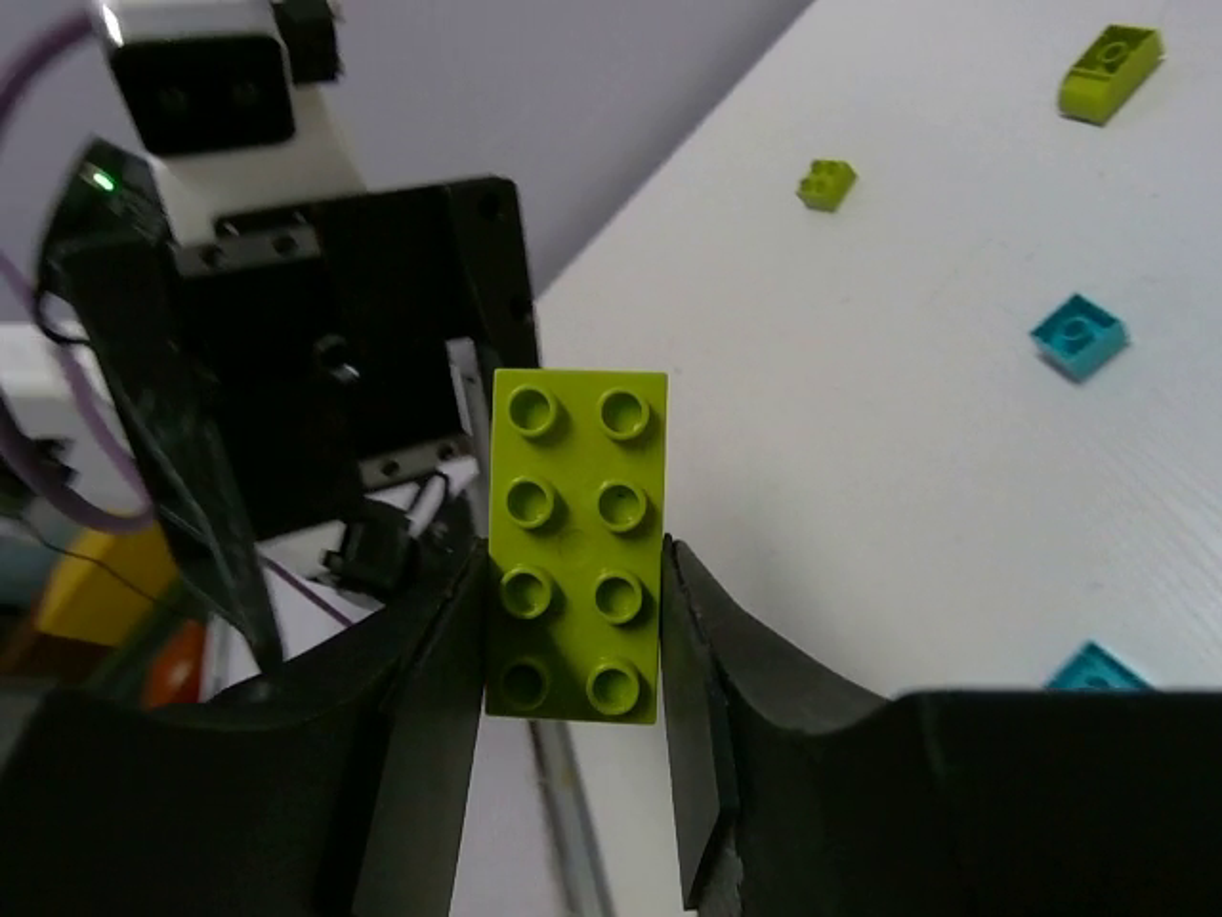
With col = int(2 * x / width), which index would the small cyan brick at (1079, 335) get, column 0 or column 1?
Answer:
column 1
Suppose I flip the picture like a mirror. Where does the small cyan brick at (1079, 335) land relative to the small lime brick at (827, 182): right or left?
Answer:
left
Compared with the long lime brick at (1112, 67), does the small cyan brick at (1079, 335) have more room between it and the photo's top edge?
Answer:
yes
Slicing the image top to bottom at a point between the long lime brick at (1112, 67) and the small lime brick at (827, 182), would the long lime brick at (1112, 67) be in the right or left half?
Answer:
right
